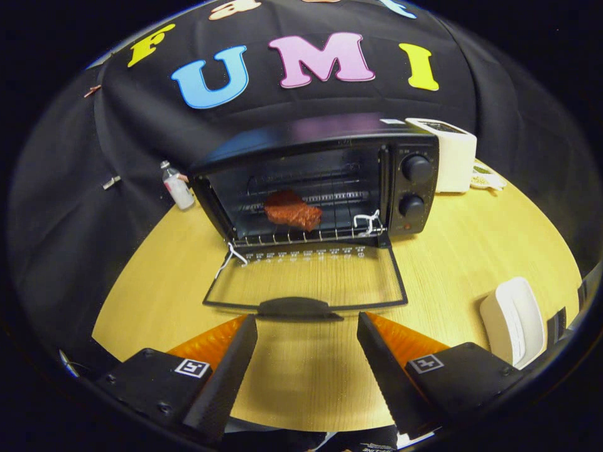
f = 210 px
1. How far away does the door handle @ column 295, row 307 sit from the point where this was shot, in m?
0.228 m or so.
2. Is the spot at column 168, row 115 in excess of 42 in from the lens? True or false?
False.
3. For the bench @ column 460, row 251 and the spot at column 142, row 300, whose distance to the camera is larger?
The spot at column 142, row 300 is deeper.
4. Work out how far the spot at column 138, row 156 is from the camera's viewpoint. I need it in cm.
Roughly 63.8 cm.
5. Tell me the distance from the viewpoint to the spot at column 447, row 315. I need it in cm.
It's about 17.9 cm away.
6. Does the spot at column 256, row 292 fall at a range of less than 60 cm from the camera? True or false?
True.
